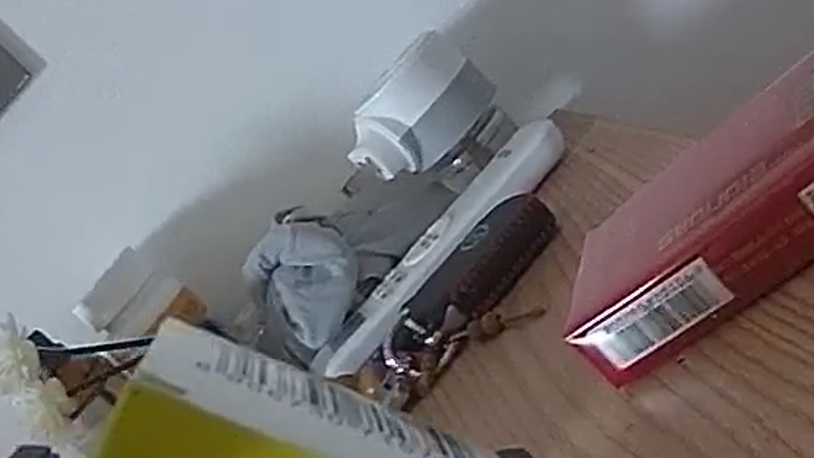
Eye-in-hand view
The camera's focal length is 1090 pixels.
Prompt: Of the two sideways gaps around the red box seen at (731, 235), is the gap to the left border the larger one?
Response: yes

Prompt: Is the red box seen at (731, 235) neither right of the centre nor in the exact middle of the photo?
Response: no

